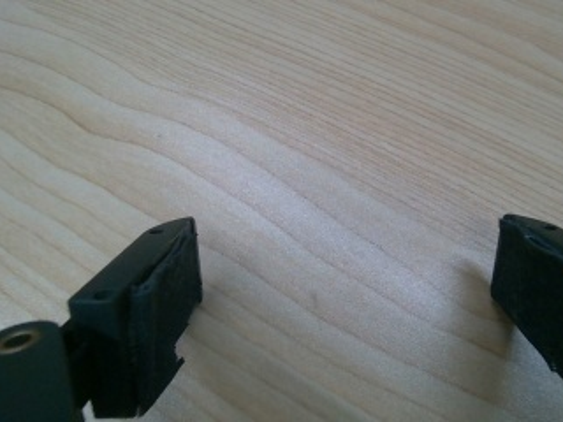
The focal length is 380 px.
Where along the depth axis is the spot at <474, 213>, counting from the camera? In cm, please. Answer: 11
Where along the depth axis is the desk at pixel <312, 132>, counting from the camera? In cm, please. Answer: 13
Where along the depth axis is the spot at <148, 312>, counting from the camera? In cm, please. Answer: 6
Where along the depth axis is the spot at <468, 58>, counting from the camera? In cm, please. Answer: 14
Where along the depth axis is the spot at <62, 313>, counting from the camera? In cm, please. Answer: 11
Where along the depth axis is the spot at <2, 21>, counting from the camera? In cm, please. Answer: 17
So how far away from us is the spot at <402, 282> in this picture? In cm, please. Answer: 10
